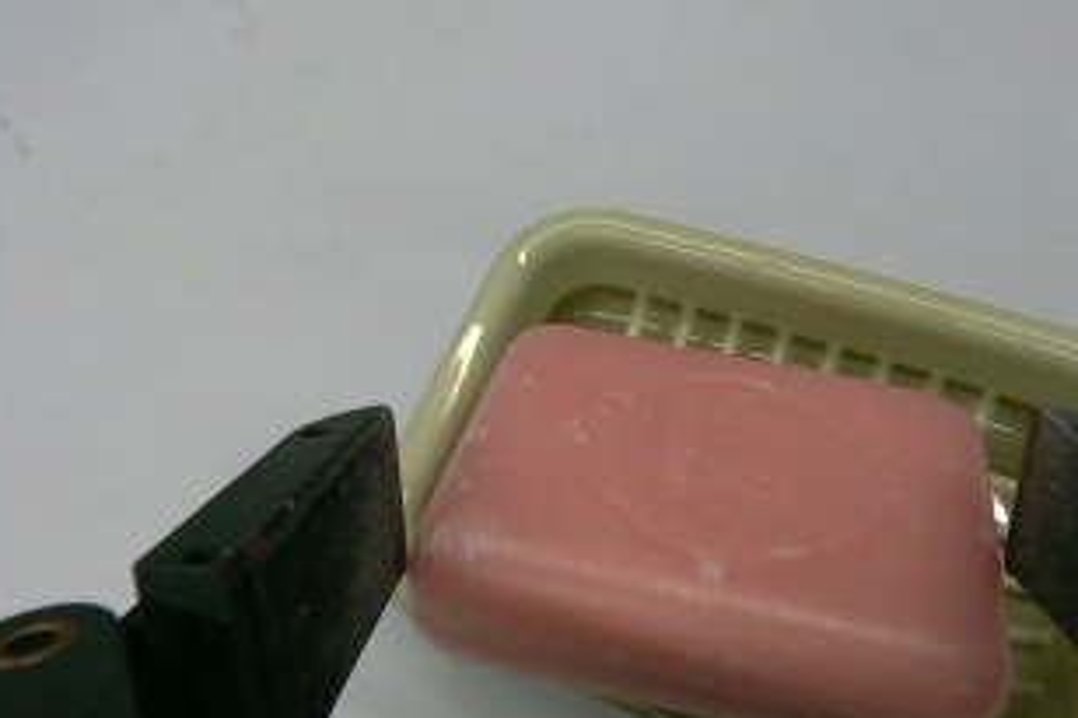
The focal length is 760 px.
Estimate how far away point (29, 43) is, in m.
0.231
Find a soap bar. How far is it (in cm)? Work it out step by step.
Pixel: (708, 551)
Edges: (689, 711), (766, 366)
Size in the image = sqrt((766 - 689)^2 + (711 - 366)^2) = 353 px
Actual size ≈ 5.2 cm
Depth = focal length * actual size / size in the image = 760 * 5.2 / 353 = 11.2 cm
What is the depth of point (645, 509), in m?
0.110
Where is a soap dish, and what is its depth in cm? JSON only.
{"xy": [642, 278], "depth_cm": 15.1}
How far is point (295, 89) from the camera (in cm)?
21.5
